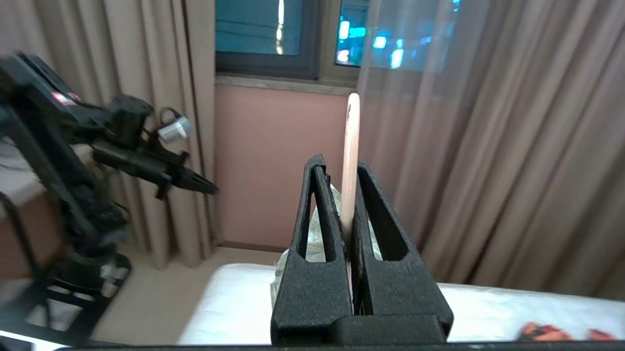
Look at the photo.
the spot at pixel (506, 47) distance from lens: 1.35 m
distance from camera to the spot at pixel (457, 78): 1.43 m
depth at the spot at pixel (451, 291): 1.07 m
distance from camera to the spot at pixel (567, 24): 1.27 m
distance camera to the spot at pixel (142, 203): 1.64 m
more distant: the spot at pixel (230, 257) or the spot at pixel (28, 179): the spot at pixel (230, 257)
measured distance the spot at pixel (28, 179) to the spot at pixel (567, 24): 2.17 m
